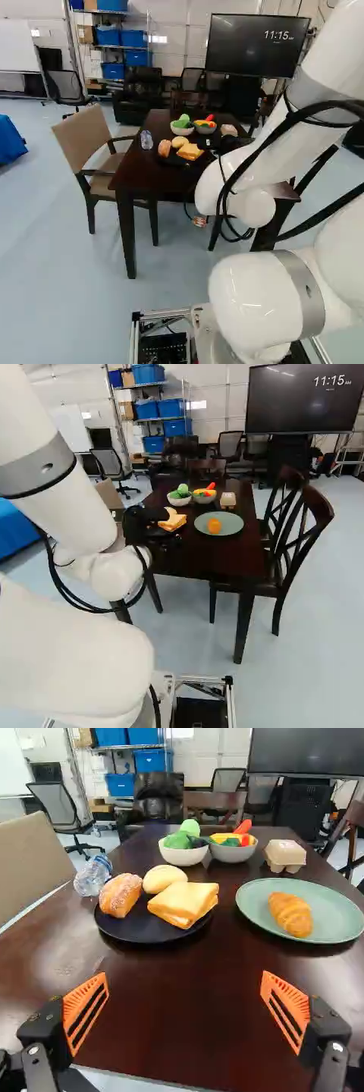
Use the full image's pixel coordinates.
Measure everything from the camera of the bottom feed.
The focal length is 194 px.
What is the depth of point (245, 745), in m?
2.998
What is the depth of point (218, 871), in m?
0.598
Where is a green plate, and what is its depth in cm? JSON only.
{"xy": [254, 903], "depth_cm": 43.7}
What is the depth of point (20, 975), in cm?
29.3
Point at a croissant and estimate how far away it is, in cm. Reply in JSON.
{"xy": [291, 914], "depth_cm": 36.2}
